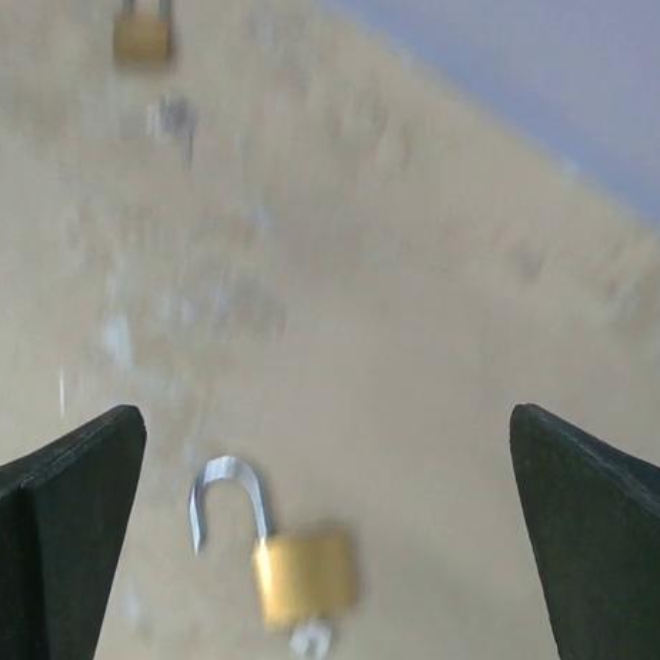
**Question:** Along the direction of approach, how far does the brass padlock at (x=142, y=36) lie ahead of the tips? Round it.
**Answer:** 0.28 m

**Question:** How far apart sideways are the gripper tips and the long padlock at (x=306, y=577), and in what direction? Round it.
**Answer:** 0.01 m left

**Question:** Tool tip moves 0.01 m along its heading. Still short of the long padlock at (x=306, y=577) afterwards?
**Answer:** yes

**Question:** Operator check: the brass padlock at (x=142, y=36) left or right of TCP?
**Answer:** left

